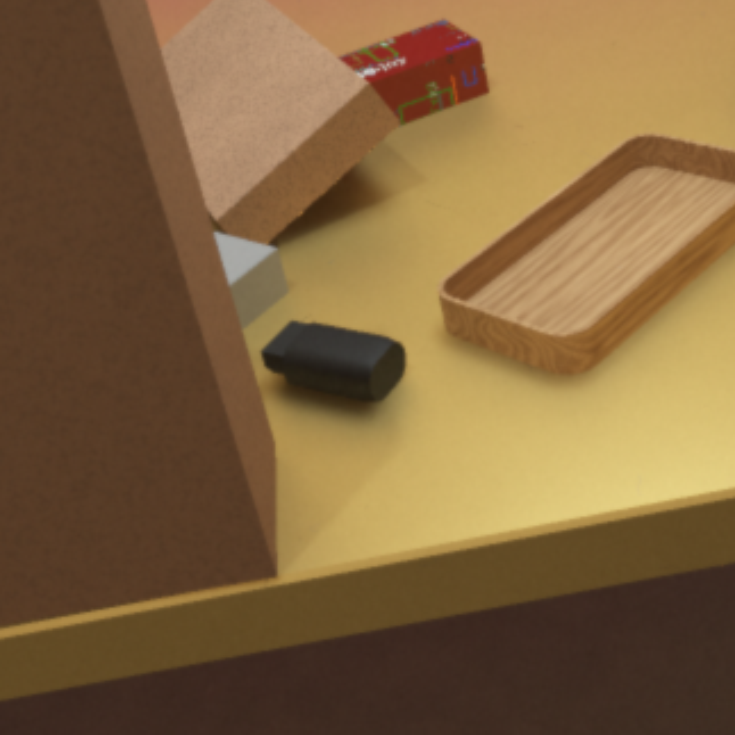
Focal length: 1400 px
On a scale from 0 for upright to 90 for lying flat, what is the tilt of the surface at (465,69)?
approximately 0 deg
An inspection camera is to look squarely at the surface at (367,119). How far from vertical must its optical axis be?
approximately 90 deg
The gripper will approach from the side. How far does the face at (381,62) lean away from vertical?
approximately 90 deg
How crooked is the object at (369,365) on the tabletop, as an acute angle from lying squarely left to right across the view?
approximately 32 deg
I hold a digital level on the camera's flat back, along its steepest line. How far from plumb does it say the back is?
approximately 35 deg
